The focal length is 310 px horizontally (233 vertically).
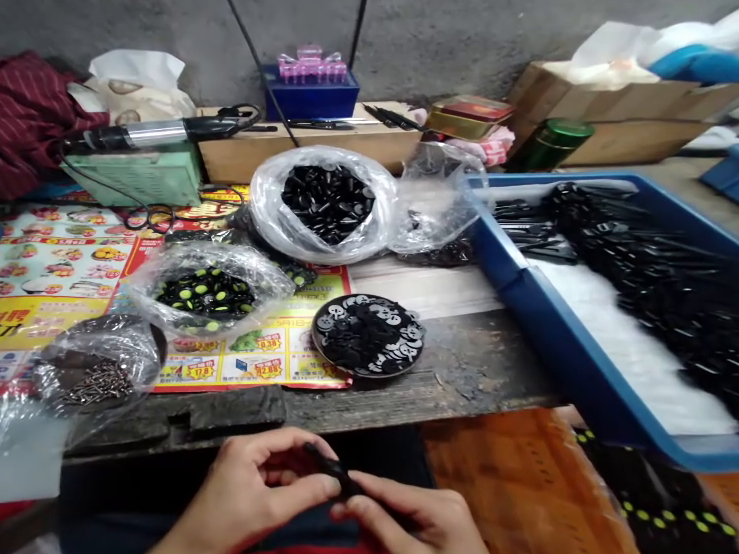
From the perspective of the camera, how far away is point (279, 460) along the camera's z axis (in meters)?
0.263

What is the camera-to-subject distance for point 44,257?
321mm

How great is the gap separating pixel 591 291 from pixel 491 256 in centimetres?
14.6

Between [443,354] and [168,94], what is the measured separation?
1.901 feet

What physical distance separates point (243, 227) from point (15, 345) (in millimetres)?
302

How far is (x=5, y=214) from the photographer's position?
1.108ft

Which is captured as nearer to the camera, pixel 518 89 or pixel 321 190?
pixel 321 190

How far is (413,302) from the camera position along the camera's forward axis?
417mm

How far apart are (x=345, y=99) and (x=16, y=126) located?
16.41 inches

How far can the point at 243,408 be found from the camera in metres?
0.271

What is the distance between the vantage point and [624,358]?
0.418 m

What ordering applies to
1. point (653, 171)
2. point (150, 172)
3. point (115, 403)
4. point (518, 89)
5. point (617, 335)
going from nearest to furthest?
1. point (115, 403)
2. point (150, 172)
3. point (617, 335)
4. point (518, 89)
5. point (653, 171)

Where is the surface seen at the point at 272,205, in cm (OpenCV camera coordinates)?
(-11.1, -11.0, 34.2)

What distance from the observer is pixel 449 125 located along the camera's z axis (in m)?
0.543

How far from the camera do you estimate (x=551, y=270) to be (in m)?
0.481

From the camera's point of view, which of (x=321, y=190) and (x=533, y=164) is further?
(x=533, y=164)

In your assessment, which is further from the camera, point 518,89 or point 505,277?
point 518,89

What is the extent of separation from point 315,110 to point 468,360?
481 mm

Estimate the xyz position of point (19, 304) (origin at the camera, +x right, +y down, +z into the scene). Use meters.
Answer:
(-0.396, 0.044, 0.282)

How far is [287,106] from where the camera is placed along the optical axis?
41.5cm

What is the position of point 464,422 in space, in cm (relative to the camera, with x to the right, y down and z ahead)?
(17.1, 37.0, 68.4)

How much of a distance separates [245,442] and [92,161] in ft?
1.474

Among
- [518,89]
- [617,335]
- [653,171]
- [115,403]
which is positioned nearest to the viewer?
[115,403]
